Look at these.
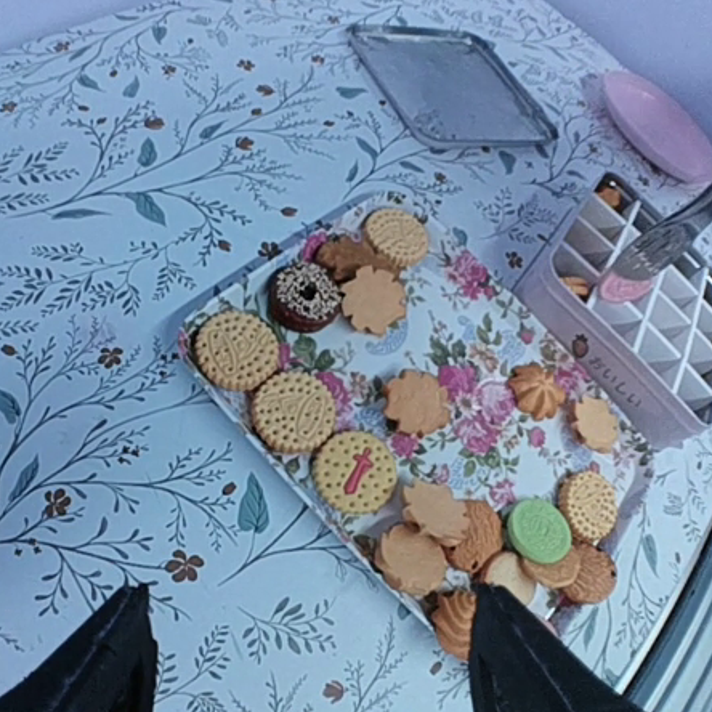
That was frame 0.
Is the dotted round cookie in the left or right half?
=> Left.
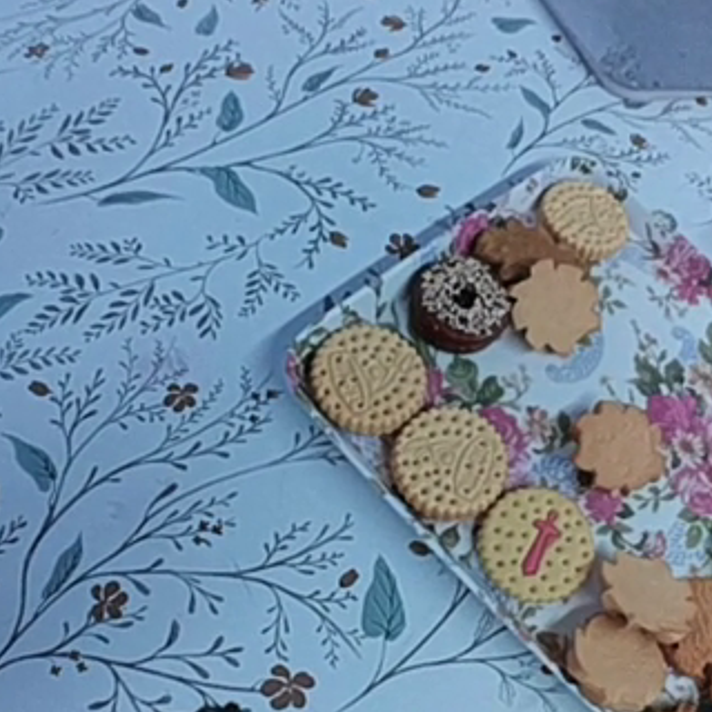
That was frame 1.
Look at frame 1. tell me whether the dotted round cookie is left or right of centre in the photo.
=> Right.
